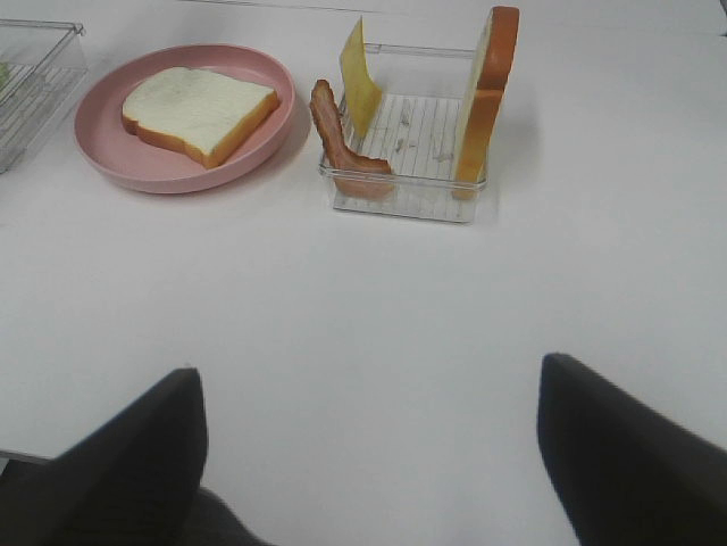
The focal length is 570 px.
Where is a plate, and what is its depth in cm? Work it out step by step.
Position in the image: (130, 162)
Endpoints: (75, 134), (293, 103)
Size in the image = sqrt((293 - 75)^2 + (134 - 103)^2) = 220 px
Real size: about 19.7 cm
Depth = focal length * real size / size in the image = 570 * 19.7 / 220 = 51.0 cm
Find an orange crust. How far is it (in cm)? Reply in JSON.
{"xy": [165, 141], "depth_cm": 52.3}
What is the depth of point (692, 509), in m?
0.07
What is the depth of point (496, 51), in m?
0.40
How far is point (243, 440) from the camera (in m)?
0.36
